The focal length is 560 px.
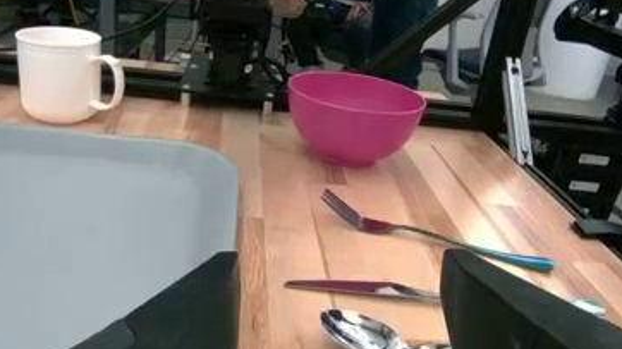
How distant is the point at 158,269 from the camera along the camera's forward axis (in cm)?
38.2

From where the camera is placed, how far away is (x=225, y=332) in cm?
8.9

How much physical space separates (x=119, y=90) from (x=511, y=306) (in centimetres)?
62.5

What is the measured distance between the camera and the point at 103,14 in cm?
205.8

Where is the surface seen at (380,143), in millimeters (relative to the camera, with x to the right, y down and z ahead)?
(71, -32, 576)

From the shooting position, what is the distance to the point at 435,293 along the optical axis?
1.314 ft

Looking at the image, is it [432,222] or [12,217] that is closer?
[12,217]

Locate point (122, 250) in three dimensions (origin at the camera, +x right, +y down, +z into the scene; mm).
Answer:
(-135, 54, 396)

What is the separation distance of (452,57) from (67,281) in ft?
9.821

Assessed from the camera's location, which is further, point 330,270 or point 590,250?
point 590,250

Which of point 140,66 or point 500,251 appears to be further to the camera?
point 140,66

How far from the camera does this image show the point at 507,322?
8.1 cm

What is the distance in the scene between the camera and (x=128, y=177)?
0.501 metres

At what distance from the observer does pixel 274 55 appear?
2.514ft

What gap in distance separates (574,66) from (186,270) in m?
4.976

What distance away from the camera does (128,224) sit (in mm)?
429

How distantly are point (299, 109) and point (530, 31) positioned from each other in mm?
376
